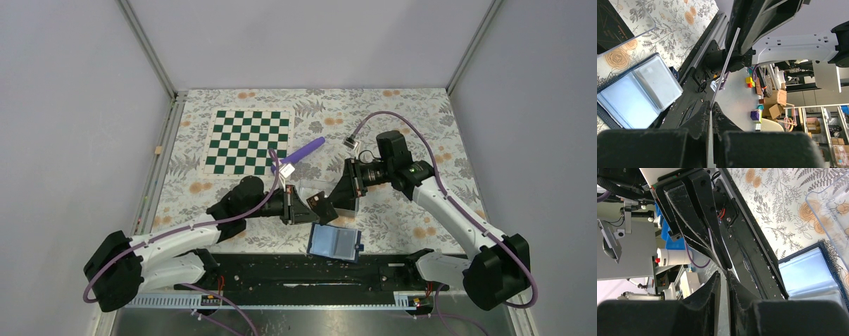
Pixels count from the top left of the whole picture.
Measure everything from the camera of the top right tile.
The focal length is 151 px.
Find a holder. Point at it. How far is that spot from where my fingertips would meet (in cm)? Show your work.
Where the fingertips would meet: pixel (710, 104), depth ≈ 14.9 cm
Holder: pixel (637, 94), depth ≈ 26.4 cm
Ahead = object depth − fingertip depth = 26.4 − 14.9 = 11.5 cm
Right of the fingertips ≈ -13.1 cm
Down from the fingertips ≈ -0.3 cm
Distance = √(ahead² + right² + down²) = √(11.5² + (-13.1)² + (-0.3)²) = 17.4 cm
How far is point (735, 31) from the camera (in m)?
0.125
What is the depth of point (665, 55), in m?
0.345
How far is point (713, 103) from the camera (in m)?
0.140
